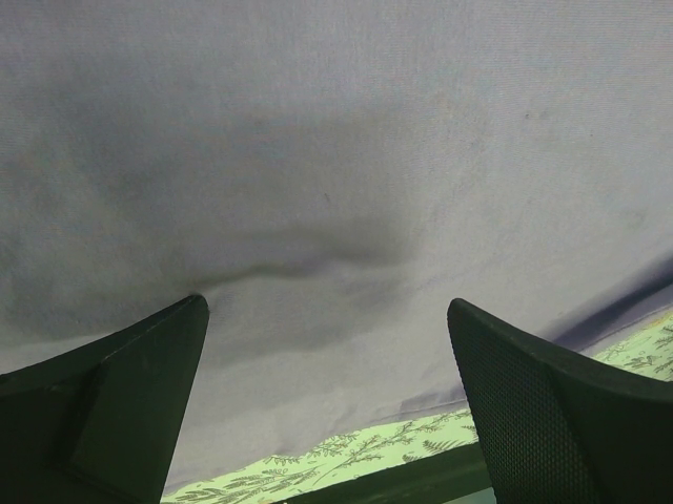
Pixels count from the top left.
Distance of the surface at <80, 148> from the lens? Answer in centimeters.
10.4 cm
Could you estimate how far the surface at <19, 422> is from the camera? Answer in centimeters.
6.0 cm
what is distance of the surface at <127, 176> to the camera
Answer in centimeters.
11.2 cm
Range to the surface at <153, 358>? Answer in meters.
0.105 m
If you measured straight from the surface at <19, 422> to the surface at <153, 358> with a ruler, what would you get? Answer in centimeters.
4.5 cm
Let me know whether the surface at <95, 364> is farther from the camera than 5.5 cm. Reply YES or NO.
YES
